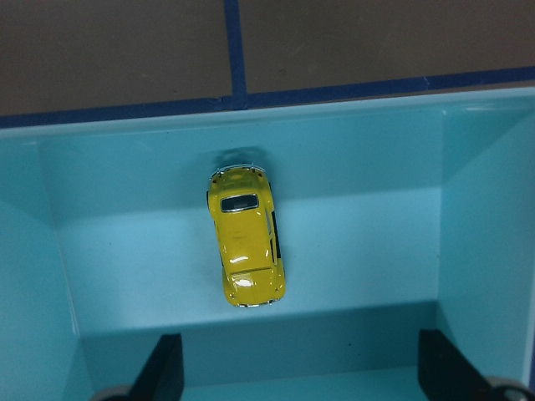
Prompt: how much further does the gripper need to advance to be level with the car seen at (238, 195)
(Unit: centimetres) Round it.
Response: 10 centimetres

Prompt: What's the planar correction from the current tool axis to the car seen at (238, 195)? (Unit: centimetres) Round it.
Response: left by 3 centimetres / up by 5 centimetres

